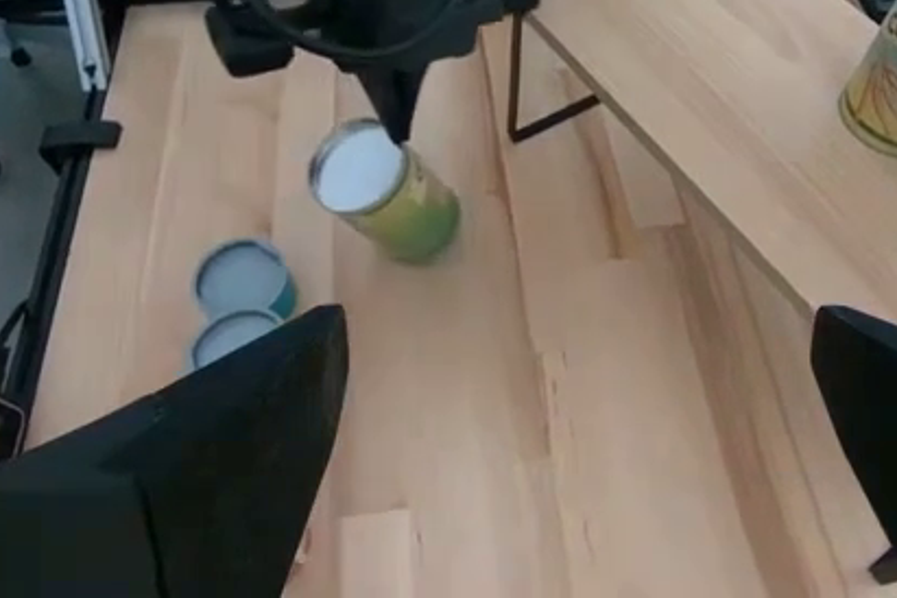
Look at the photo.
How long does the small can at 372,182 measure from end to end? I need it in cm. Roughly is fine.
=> 12 centimetres
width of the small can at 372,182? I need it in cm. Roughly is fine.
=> 6 centimetres
